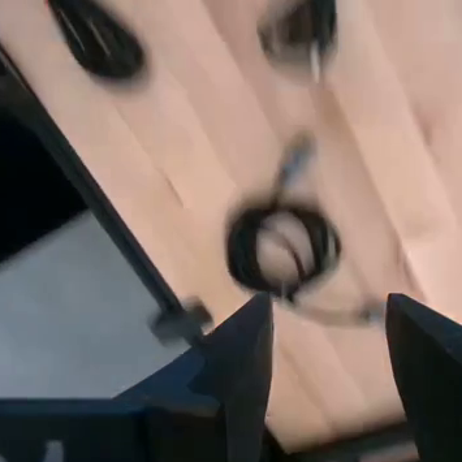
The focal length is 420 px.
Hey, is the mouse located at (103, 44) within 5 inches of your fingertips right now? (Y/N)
N
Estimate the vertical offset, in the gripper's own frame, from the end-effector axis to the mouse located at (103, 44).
3.1 inches up
